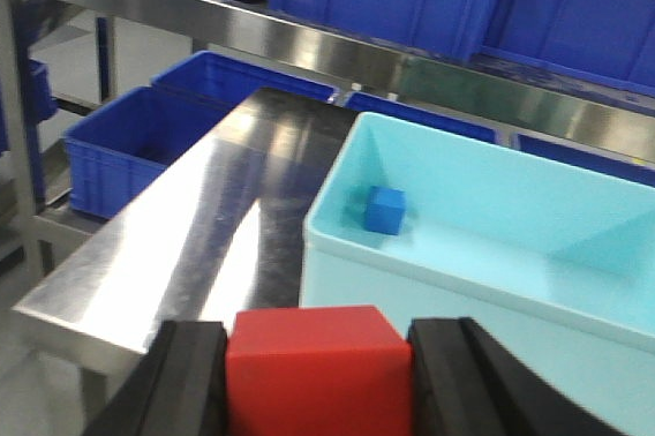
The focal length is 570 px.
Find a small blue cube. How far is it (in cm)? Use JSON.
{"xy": [384, 208], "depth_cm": 55.5}
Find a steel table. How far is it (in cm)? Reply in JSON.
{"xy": [194, 239], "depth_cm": 52.0}
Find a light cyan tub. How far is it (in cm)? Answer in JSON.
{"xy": [488, 257], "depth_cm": 57.1}
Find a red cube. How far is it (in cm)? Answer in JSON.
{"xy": [317, 400], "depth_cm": 10.2}
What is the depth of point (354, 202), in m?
0.605
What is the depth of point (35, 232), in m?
1.114
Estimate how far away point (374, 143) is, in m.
0.589
